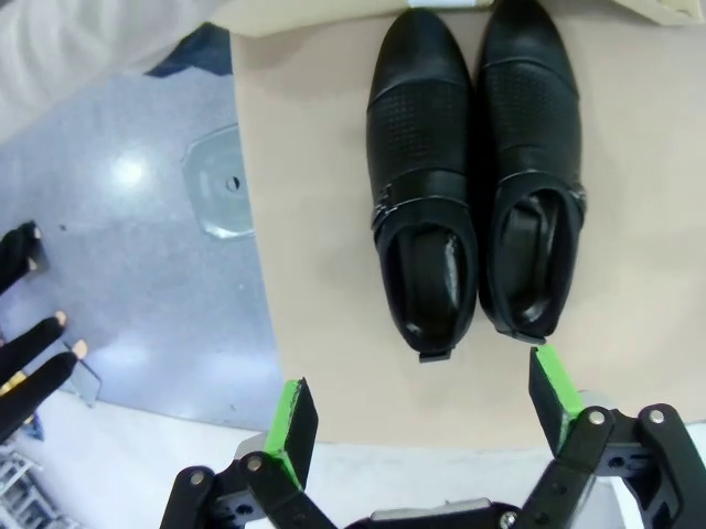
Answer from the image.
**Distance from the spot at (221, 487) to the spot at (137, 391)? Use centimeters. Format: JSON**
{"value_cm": 212.5}

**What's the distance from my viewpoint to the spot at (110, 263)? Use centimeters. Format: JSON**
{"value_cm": 156.2}

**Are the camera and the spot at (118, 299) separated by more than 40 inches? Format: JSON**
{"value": true}

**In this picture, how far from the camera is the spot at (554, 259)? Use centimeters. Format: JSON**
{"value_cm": 26.4}

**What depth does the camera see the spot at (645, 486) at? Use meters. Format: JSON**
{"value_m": 0.077}

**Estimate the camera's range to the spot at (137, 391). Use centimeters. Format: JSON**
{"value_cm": 181.3}

